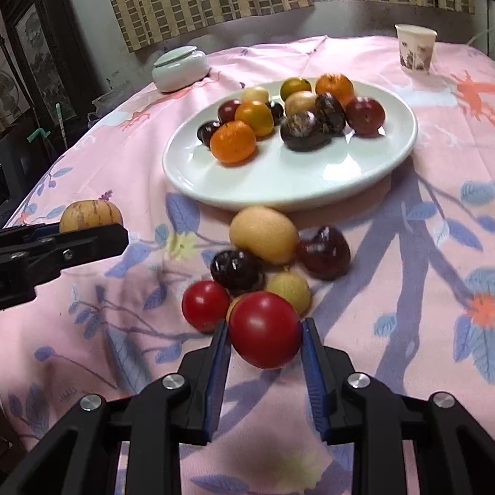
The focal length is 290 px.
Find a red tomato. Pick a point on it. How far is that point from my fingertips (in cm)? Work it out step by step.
Where the fingertips would meet: pixel (269, 334), depth ≈ 12.9 cm
Red tomato: pixel (264, 323), depth ≈ 10.8 cm
Forward = object depth - fingertip depth = 10.8 - 12.9 = -2.1 cm
Right of the fingertips ≈ -0.2 cm
Down from the fingertips ≈ -1.0 cm
Distance = √(forward² + right² + down²) = √((-2.1)² + (-0.2)² + (-1.0)²) = 2.3 cm
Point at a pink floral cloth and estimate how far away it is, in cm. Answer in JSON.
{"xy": [494, 283], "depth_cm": 14.1}
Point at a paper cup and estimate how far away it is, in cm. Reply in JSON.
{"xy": [417, 42], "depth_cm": 31.7}
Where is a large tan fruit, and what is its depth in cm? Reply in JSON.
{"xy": [83, 214], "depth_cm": 13.6}
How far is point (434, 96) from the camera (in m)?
0.297
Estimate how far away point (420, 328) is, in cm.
14.2
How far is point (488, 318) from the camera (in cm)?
12.9
